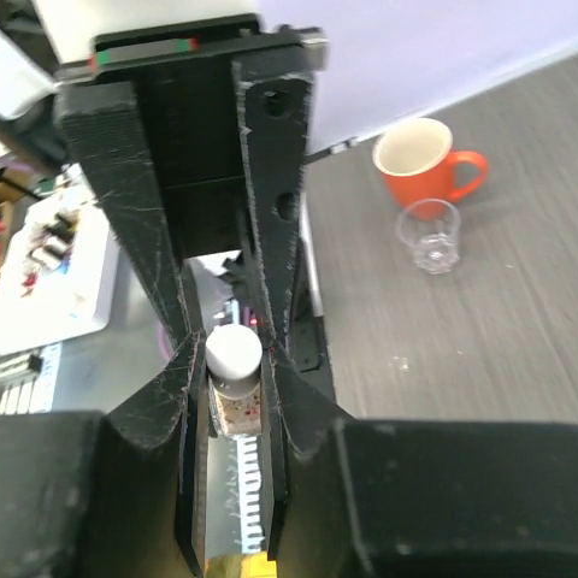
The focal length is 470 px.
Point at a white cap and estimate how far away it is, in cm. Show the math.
Pixel: (234, 346)
Edge pixels: (234, 324), (234, 399)
Span in pixels = 399 - 324 = 75 px
Real span: about 2.1 cm
Depth = focal length * real span / span in pixels = 470 * 2.1 / 75 = 13.2 cm
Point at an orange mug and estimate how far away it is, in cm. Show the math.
Pixel: (416, 159)
Edge pixels: (402, 122), (455, 201)
Span in pixels = sqrt((455 - 402)^2 + (201 - 122)^2) = 95 px
Real span: about 11.2 cm
Depth = focal length * real span / span in pixels = 470 * 11.2 / 95 = 55.4 cm
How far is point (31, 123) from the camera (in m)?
0.426
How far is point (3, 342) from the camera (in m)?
0.823
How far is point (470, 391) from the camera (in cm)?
47.4
